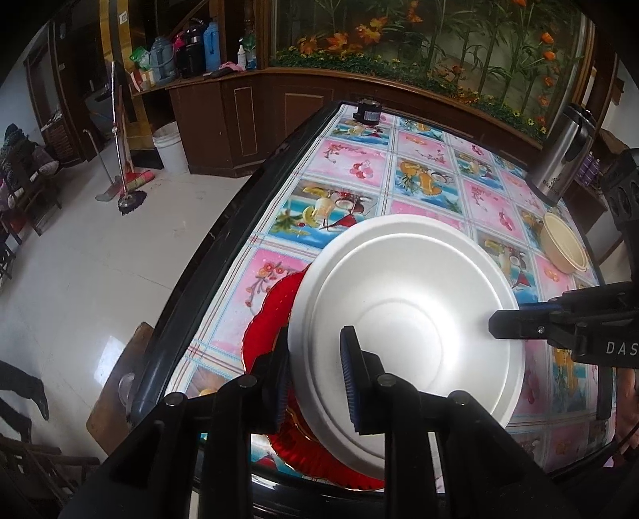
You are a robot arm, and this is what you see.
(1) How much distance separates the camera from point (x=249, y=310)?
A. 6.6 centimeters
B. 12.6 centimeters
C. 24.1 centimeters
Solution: C. 24.1 centimeters
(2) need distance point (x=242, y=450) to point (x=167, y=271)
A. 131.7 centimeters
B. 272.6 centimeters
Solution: A. 131.7 centimeters
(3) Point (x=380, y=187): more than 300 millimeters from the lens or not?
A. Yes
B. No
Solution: A. Yes
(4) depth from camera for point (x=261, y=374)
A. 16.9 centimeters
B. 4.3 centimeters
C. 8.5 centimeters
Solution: C. 8.5 centimeters
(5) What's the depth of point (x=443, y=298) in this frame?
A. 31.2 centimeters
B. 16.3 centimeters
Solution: B. 16.3 centimeters
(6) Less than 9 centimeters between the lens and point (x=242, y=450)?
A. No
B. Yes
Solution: B. Yes
